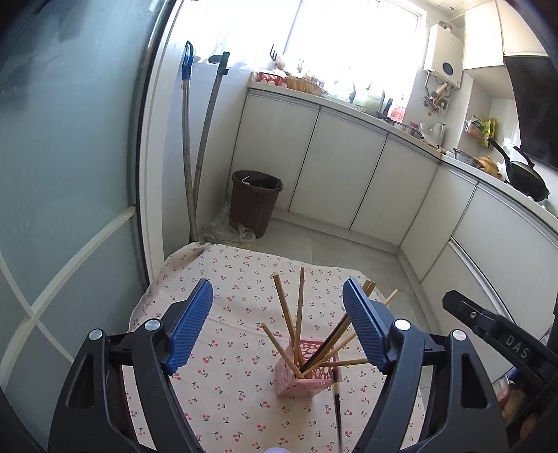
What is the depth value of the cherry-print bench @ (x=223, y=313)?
0.406m
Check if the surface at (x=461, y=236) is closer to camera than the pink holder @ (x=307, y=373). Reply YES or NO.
NO
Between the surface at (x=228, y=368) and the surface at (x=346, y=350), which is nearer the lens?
The surface at (x=228, y=368)
